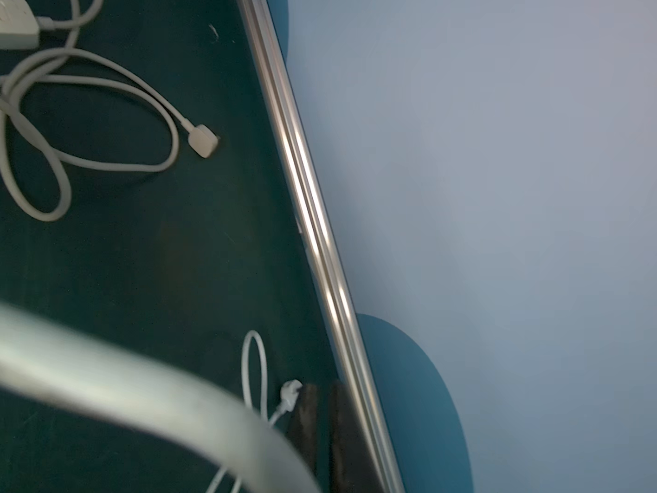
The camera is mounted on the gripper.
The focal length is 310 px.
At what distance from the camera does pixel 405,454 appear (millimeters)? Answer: About 492mm
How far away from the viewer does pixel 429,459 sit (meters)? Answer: About 0.467m
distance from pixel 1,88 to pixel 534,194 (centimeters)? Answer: About 55.5cm
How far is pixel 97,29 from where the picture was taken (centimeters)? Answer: About 37.2cm
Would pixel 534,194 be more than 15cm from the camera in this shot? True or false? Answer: True
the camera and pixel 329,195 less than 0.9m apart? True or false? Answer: True
